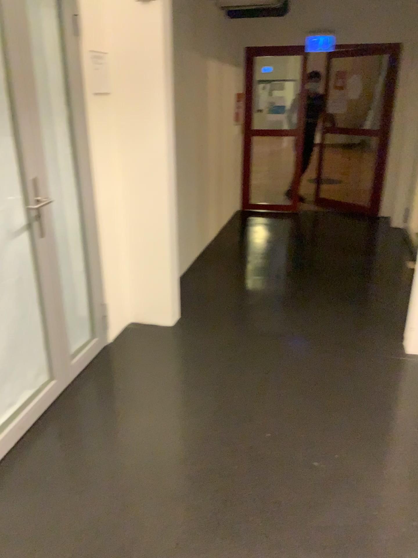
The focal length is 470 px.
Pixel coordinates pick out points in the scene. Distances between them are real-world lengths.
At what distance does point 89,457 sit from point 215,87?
358 cm

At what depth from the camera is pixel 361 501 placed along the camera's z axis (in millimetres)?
1818

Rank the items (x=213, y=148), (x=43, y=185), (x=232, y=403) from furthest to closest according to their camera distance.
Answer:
(x=213, y=148)
(x=232, y=403)
(x=43, y=185)

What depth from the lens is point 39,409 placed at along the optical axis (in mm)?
2281

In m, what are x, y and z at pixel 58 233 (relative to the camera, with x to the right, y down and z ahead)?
(-0.79, -0.21, 2.47)

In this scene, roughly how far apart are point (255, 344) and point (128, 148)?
1441 mm

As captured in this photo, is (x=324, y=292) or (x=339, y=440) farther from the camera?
(x=324, y=292)

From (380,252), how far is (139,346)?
2943mm

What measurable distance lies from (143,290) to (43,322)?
3.15 ft

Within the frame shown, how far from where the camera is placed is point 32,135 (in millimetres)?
2018

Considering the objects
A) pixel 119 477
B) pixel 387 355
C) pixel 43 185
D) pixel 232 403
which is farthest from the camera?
pixel 387 355

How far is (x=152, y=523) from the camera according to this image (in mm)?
1732

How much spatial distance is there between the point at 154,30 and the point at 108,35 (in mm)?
386

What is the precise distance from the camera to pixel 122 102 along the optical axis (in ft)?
8.74

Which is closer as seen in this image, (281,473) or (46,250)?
(281,473)

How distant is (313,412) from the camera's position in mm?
2336

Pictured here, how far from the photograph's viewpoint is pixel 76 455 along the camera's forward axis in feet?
6.76

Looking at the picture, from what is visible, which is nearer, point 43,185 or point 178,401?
point 43,185

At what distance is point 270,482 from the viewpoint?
1.91 m

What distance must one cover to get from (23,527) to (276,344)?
5.70 ft

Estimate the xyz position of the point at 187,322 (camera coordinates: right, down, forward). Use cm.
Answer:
(-15, 35, 325)

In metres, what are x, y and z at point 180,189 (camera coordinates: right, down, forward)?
(-0.18, -0.56, 3.12)

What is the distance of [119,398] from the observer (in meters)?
2.44
